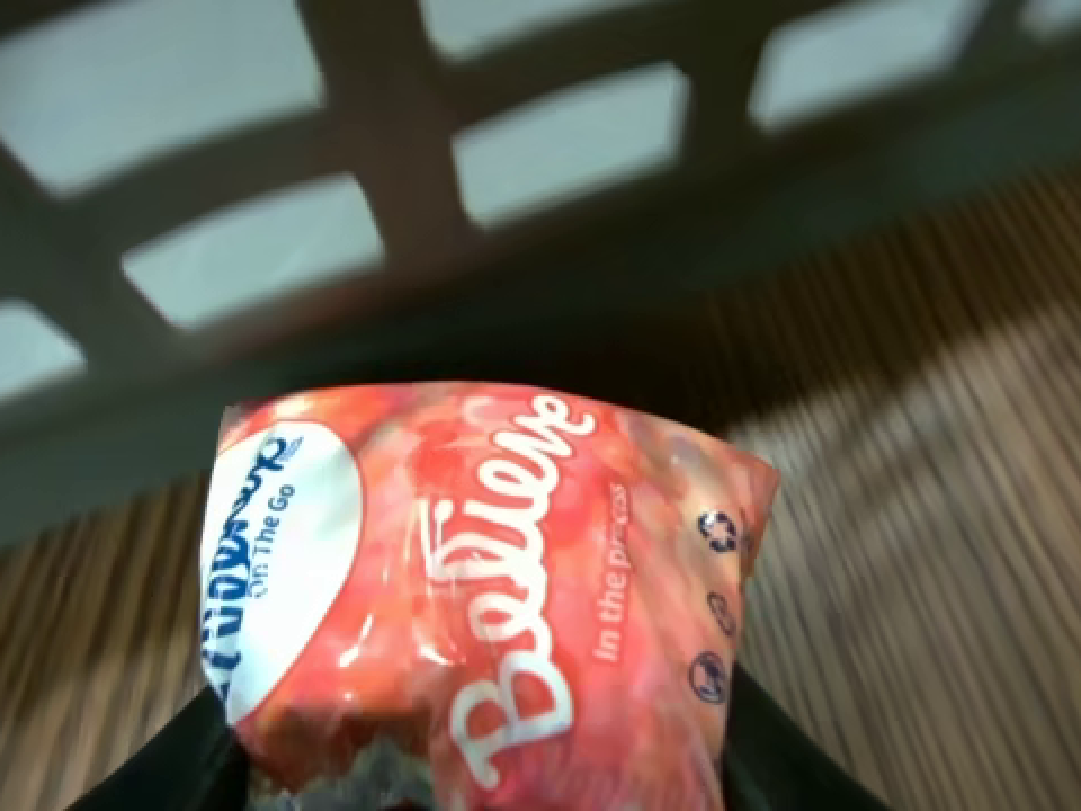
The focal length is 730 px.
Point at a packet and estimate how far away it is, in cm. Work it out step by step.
Pixel: (480, 544)
Endpoints: (201, 594), (741, 597)
Span in pixels = √((741 - 201)² + (597 - 594)²) = 540 px
Actual span ≈ 5.3 cm
Depth = focal length × actual span / span in pixels = 730 × 5.3 / 540 = 7.2 cm
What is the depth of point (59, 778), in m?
0.106
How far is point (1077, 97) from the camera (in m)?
0.118
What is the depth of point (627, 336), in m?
0.133
